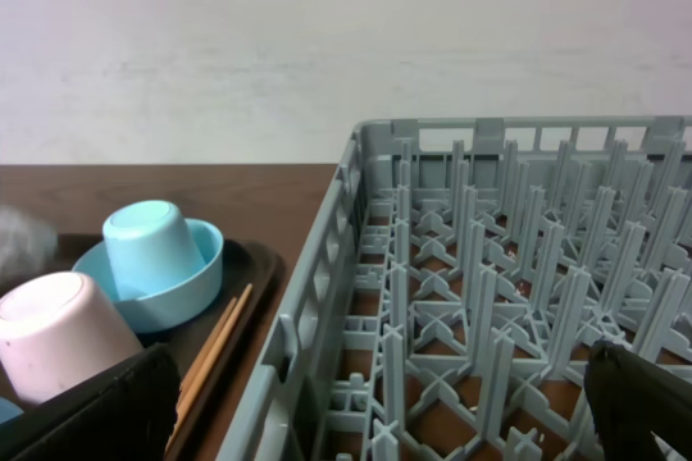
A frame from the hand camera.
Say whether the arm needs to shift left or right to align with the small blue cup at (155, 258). Left!
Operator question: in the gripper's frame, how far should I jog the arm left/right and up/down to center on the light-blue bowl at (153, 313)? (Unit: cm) To center the light-blue bowl at (153, 313) on the tool axis, the gripper moves 17.3 centimetres to the left and 12.2 centimetres down.
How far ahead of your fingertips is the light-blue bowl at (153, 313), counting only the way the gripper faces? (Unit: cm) That'd be 19.3 centimetres.
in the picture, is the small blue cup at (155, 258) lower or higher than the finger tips The small blue cup at (155, 258) is higher in the picture.
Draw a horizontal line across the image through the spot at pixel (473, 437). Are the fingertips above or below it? The fingertips appear above the spot at pixel (473, 437) in the image.
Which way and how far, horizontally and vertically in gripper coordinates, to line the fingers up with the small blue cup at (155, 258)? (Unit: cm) The in-plane displacement from the gripper axis to the small blue cup at (155, 258) amounts to 16.4 centimetres to the left and 7.7 centimetres down.
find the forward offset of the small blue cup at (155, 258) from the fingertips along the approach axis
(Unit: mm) The small blue cup at (155, 258) is 200 millimetres ahead.
